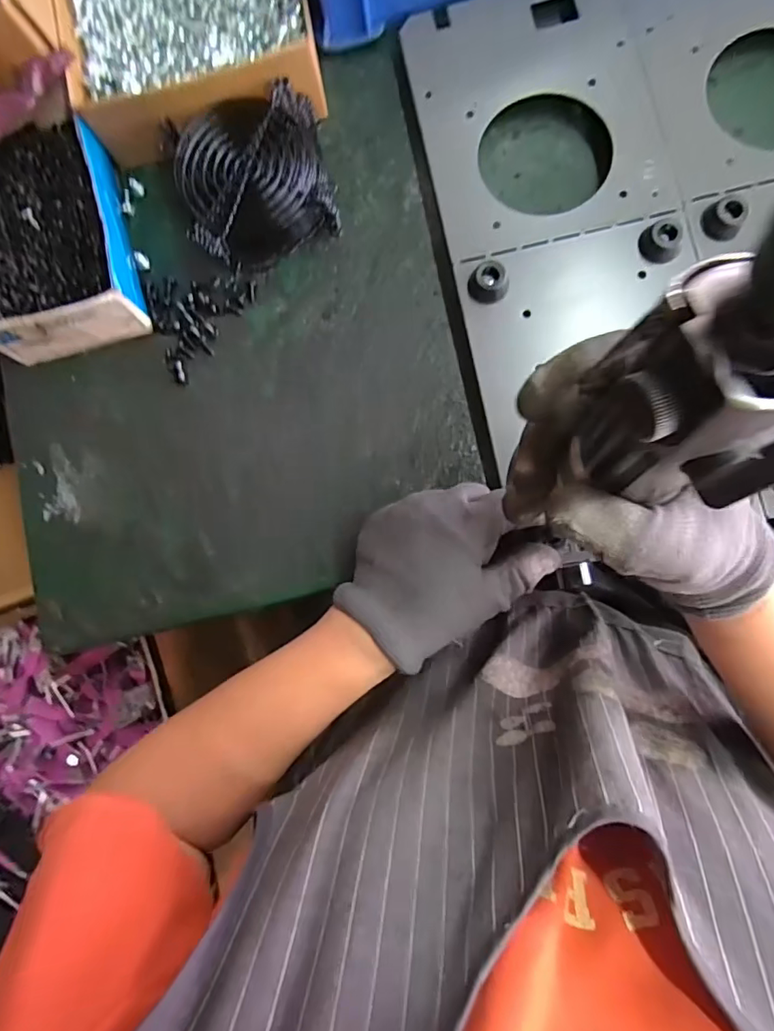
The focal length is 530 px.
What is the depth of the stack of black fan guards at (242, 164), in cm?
35.9
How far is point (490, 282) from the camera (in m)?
0.327
